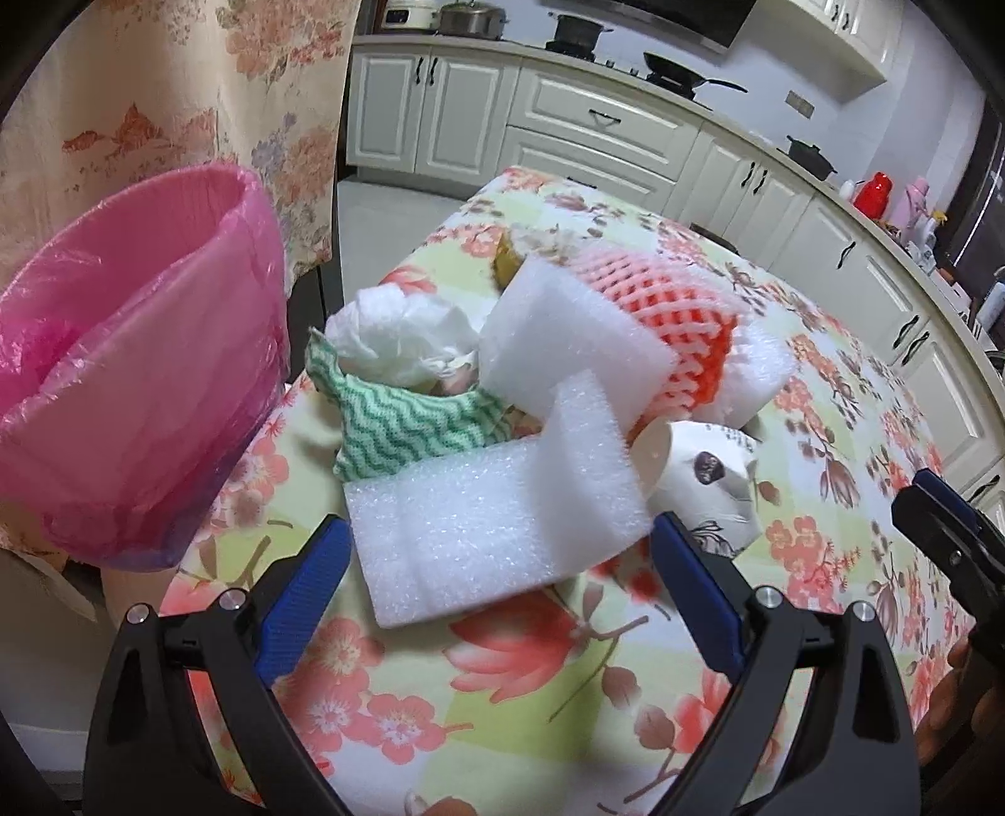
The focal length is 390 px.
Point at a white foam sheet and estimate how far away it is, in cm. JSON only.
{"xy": [549, 327], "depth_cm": 12.9}
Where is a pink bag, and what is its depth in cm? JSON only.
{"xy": [200, 370], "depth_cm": 12.6}
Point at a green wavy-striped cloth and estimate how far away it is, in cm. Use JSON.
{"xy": [392, 429], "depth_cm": 13.3}
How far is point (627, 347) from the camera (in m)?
0.134
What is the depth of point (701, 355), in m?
0.144
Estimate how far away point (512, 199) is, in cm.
34.5
